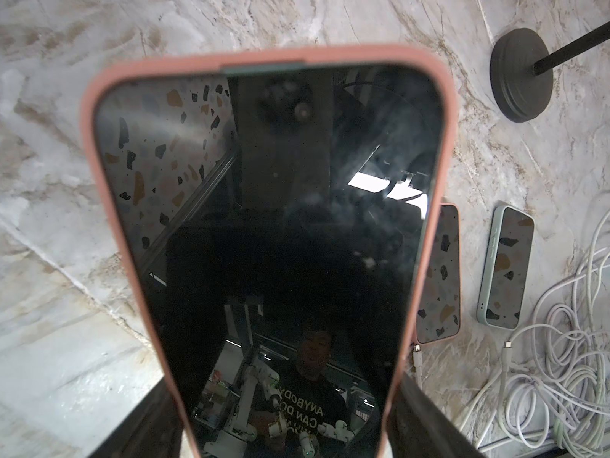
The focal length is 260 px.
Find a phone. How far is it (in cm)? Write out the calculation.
Location: (513, 224)
Edges: (496, 326), (516, 208)
Size in the image = sqrt((516 - 496)**2 + (326 - 208)**2) = 120 px
True size ~ 14.9 cm
Distance from the camera = focal length * true size / size in the image = 260 * 14.9 / 120 = 32.3 cm
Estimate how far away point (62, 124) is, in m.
0.180
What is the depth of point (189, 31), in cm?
20.8
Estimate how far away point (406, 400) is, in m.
0.071
